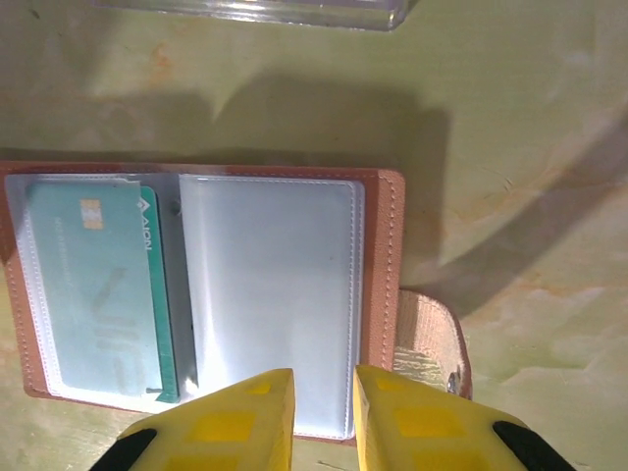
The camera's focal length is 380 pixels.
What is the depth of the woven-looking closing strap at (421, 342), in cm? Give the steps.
Real size ≈ 2.3 cm
Edges: (397, 340), (465, 346)
Size in pixels = sqrt((465 - 397)^2 + (346 - 340)^2) = 68 px
Distance from the camera = focal length * real size / size in pixels = 380 * 2.3 / 68 = 12.9 cm
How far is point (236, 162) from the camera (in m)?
0.132
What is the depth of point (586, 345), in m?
0.124
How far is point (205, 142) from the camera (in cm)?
13.3
